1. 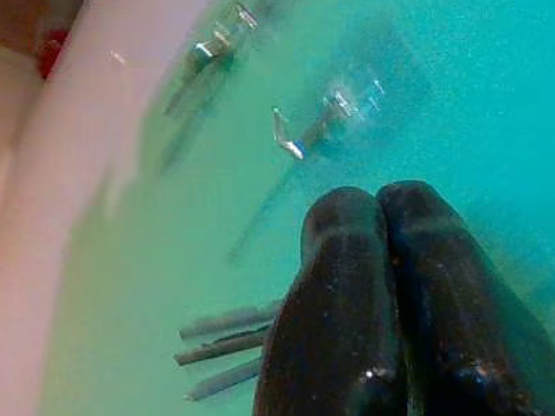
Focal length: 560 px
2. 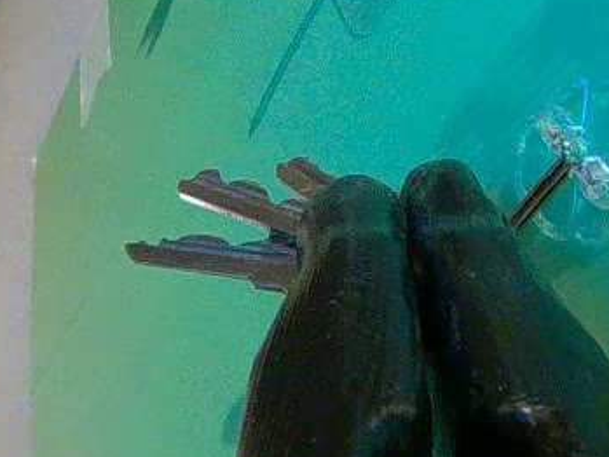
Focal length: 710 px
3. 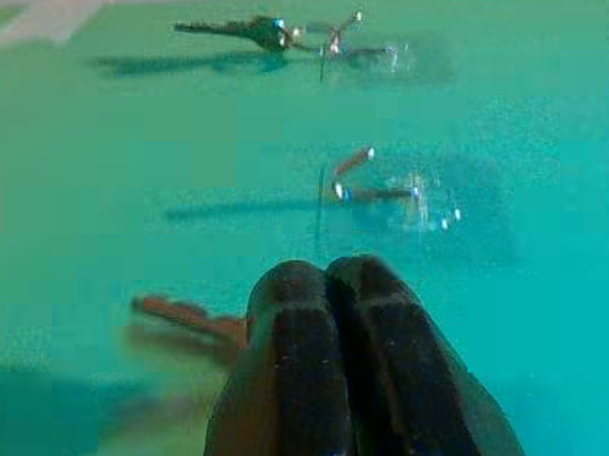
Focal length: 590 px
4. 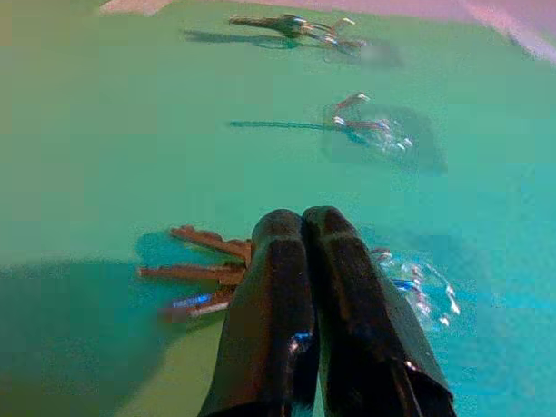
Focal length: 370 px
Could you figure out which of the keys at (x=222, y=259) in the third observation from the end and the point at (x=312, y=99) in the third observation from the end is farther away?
The point at (x=312, y=99) in the third observation from the end.
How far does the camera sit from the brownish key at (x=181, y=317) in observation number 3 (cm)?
14.9 centimetres.
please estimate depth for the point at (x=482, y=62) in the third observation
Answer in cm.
25.1 centimetres.
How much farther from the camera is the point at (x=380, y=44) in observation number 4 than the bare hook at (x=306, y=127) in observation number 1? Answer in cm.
6.7 centimetres.
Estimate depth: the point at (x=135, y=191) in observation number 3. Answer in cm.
19.4 centimetres.
